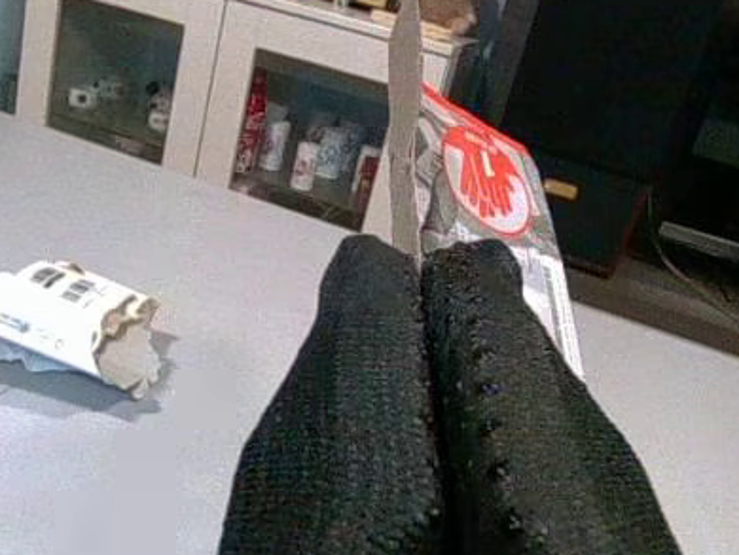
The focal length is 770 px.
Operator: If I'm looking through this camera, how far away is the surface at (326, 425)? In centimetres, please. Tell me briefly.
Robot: The estimated depth of the surface at (326, 425) from the camera is 6.3 cm.
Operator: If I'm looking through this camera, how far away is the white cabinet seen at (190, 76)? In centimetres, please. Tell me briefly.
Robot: The estimated depth of the white cabinet seen at (190, 76) from the camera is 120.3 cm.
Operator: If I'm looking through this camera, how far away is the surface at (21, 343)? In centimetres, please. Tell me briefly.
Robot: The estimated depth of the surface at (21, 343) from the camera is 40.9 cm.
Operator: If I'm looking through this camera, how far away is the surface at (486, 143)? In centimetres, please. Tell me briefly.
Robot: The estimated depth of the surface at (486, 143) from the camera is 16.7 cm.
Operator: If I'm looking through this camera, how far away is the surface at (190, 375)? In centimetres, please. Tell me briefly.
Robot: The estimated depth of the surface at (190, 375) from the camera is 49.4 cm.
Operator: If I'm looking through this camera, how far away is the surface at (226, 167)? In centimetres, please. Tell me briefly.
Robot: The estimated depth of the surface at (226, 167) from the camera is 124.1 cm.
